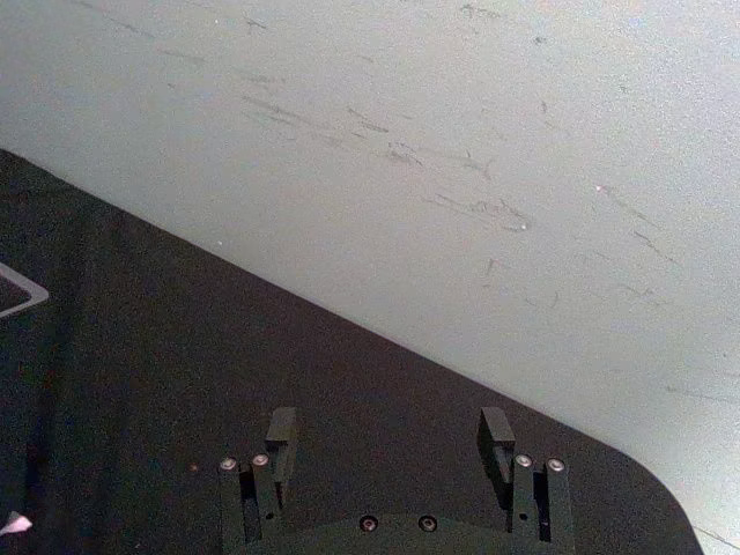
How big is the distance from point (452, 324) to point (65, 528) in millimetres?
318

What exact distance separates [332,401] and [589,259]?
237mm

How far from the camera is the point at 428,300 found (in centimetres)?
42.6

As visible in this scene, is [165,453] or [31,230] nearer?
[165,453]

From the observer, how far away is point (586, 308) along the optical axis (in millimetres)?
387

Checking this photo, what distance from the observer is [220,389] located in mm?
316

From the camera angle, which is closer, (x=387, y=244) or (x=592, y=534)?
(x=592, y=534)

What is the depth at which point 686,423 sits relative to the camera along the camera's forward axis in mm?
399

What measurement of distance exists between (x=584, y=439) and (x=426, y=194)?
0.870 ft

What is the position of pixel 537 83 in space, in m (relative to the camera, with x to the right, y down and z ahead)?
(0.128, -0.146, 0.340)

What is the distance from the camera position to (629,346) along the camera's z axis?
38.8 centimetres

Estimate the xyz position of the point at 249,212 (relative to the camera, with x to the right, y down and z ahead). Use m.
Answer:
(-0.116, -0.065, 0.448)

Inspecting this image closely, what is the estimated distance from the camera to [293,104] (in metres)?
0.40

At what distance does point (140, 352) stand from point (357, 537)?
0.894ft

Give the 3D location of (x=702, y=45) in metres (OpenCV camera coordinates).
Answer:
(0.225, -0.156, 0.304)

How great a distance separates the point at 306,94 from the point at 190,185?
155mm

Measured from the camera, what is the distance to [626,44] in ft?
1.03

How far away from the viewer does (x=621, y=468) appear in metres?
0.40

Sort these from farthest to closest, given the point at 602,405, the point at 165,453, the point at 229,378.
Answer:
the point at 602,405
the point at 229,378
the point at 165,453

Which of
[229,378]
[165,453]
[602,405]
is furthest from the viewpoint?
[602,405]

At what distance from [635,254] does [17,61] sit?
61.3cm

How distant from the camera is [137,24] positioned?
16.25 inches
